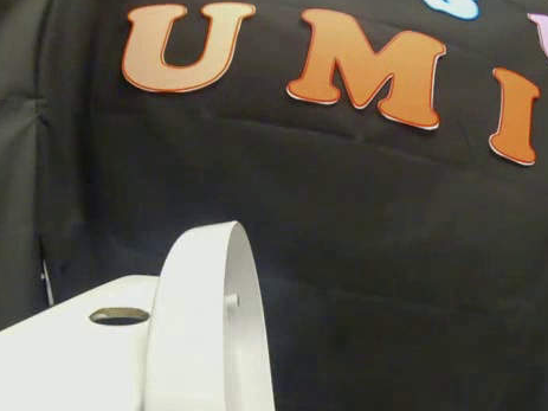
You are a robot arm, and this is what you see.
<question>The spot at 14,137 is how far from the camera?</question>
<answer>That's 82 centimeters.</answer>
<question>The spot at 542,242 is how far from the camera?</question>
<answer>That's 95 centimeters.</answer>
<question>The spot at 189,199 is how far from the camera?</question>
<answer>That's 95 centimeters.</answer>
